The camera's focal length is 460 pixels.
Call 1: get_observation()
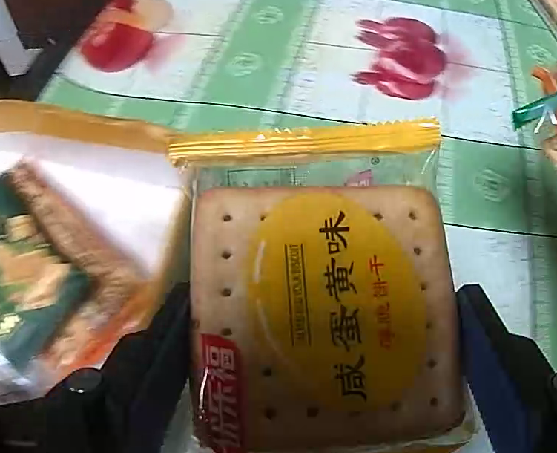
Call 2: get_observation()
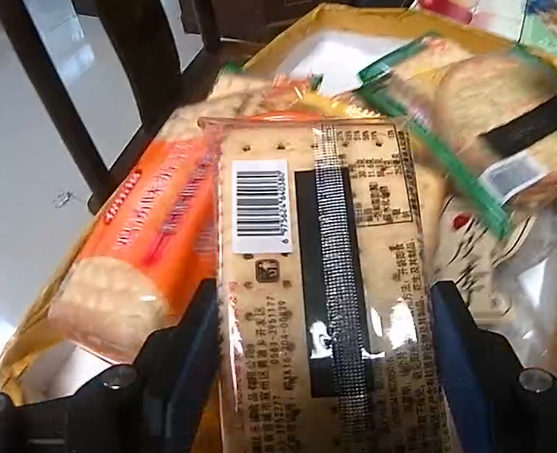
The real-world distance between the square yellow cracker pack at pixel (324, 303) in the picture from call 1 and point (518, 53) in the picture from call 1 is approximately 26.7 centimetres.
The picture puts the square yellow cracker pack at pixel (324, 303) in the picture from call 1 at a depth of 10.7 centimetres.
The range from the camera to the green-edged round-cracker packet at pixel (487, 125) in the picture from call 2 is 16.4 centimetres.
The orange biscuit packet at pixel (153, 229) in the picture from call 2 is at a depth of 14.3 centimetres.
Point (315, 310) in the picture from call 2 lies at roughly 10.8 centimetres from the camera.
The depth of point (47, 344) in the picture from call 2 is 16.5 centimetres.
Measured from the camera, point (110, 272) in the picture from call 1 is 17.8 centimetres away.
